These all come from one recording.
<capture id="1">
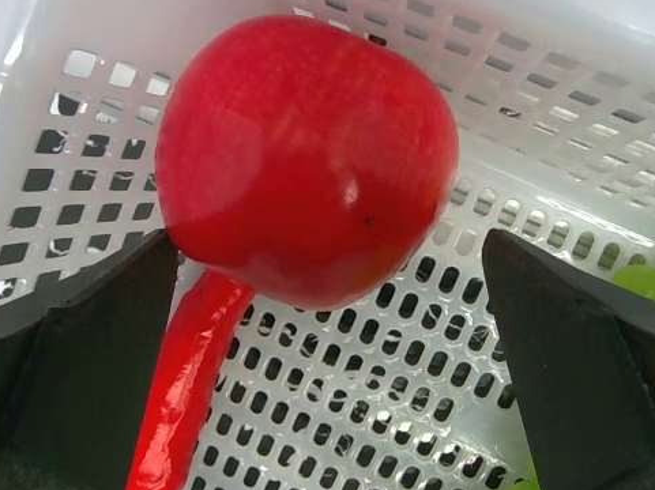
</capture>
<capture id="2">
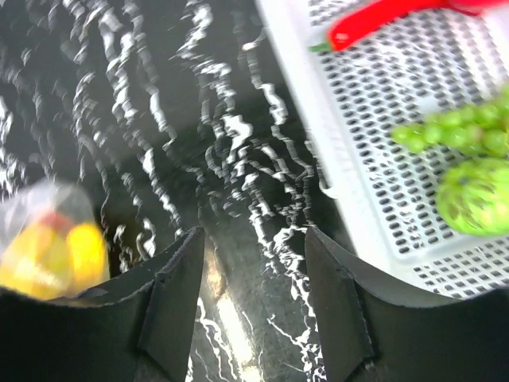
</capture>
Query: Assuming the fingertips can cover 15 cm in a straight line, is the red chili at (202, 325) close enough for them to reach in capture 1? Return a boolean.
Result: true
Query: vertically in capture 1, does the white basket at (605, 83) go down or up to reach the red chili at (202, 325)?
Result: down
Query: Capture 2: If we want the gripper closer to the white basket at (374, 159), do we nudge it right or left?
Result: right
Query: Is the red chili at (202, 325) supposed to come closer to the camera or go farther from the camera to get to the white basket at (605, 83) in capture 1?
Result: closer
